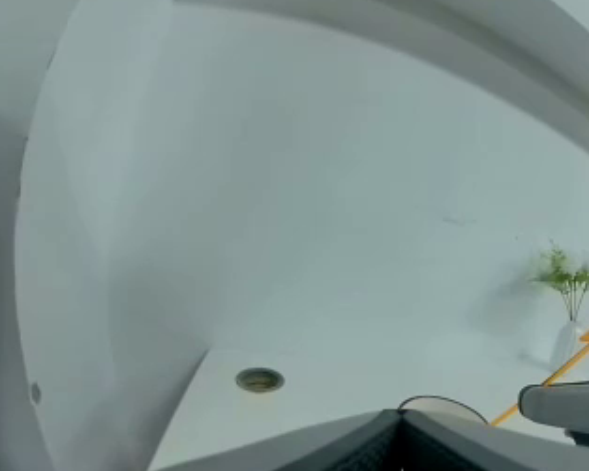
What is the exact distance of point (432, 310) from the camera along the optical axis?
0.471 meters

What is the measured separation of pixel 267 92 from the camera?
17.86 inches

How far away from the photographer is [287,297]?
1.536ft

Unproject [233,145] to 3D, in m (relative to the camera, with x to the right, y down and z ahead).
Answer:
(-0.097, -0.138, 0.457)

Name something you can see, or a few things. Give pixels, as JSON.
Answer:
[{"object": "cup", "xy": [443, 406]}]

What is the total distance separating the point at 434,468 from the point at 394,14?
63.6cm

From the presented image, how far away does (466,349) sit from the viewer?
0.474m

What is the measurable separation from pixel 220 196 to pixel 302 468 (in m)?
0.431

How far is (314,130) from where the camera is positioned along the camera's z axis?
0.456m

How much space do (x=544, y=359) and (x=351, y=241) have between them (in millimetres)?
566

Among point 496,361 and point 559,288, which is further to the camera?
point 496,361

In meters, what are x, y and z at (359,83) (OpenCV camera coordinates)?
(0.095, -0.260, 0.453)

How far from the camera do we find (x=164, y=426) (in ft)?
1.529

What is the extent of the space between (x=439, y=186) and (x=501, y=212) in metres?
0.155

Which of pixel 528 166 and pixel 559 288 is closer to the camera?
pixel 559 288

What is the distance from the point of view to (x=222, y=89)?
0.453 metres

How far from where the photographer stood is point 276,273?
1.529 feet
